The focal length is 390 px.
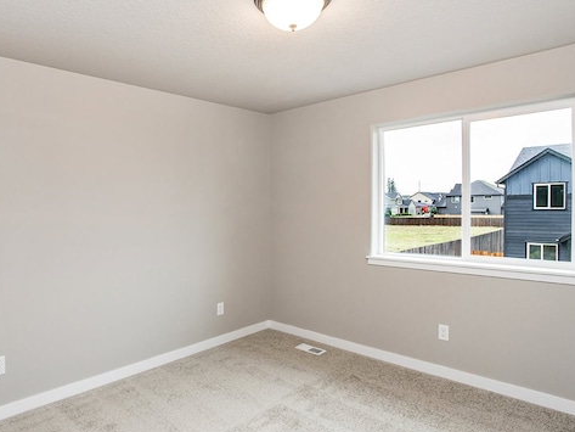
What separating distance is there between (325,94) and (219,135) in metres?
1.12

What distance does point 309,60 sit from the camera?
2771 mm

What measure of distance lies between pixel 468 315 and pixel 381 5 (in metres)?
2.35

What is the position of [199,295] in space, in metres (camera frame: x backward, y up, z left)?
(-3.80, -0.76, 0.86)

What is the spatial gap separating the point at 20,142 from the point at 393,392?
10.6 feet

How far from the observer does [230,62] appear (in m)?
2.76

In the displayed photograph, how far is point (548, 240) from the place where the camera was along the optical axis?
2.95 meters

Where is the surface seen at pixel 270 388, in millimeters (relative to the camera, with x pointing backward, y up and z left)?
(-3035, -1303, 137)

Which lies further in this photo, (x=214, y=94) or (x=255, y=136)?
(x=255, y=136)

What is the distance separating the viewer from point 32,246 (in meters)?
2.65

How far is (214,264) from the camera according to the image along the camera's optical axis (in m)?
3.94

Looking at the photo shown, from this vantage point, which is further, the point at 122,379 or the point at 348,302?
the point at 348,302

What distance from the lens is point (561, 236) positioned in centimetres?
291

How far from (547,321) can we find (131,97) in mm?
3526

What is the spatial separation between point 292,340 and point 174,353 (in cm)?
120

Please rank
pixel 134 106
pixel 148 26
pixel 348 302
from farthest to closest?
pixel 348 302 > pixel 134 106 > pixel 148 26

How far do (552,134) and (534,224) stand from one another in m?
0.65

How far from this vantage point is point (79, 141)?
9.44ft

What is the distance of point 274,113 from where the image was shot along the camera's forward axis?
14.5 feet

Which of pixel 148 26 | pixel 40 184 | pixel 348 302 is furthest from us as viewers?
pixel 348 302

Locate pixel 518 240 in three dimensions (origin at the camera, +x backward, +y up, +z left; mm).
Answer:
(-3082, -175, -1707)

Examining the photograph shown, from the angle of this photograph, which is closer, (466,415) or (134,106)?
(466,415)

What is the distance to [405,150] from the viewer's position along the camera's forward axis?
12.1ft
